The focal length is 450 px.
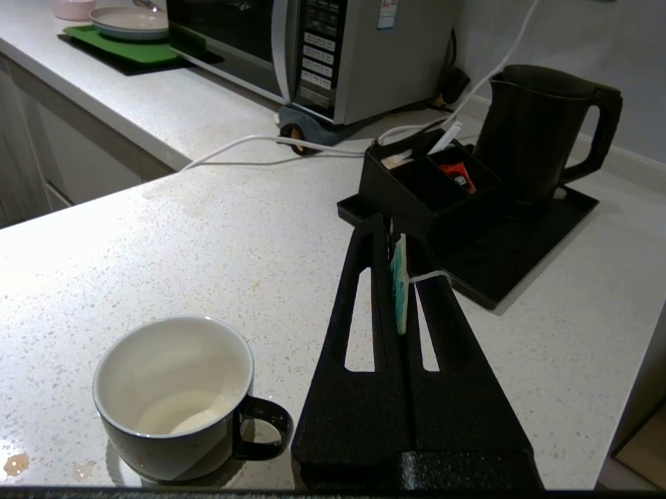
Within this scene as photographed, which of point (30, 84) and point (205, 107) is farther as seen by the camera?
point (30, 84)

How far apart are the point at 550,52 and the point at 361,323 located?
2.253 ft

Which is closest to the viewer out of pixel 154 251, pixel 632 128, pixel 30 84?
pixel 154 251

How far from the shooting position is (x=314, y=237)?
564 millimetres

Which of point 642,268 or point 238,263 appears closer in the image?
point 238,263

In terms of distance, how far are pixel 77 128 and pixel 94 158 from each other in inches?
2.81

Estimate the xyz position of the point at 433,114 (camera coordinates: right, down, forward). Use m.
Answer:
(0.210, -0.284, 0.947)

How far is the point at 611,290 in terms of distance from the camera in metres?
0.54

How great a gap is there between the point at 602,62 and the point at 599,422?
26.10 inches

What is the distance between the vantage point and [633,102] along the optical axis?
2.544 ft

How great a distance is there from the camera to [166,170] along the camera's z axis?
782 millimetres

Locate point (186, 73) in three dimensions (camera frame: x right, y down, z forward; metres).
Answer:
(-0.309, -0.371, 0.968)

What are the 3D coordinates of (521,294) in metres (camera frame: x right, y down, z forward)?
(0.220, 0.053, 0.521)

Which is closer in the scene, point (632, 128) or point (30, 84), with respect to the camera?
point (632, 128)

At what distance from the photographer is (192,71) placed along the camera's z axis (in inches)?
38.56

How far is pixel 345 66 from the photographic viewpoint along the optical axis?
713mm

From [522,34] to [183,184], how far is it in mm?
660

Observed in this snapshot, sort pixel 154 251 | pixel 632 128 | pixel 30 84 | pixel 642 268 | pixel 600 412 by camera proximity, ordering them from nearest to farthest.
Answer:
pixel 600 412 → pixel 154 251 → pixel 642 268 → pixel 632 128 → pixel 30 84

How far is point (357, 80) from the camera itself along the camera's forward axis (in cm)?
75.0

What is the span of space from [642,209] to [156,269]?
2.439 ft

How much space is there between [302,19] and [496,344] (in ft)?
1.88

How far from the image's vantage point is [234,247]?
0.53 metres

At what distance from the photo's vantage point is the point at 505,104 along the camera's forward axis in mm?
590
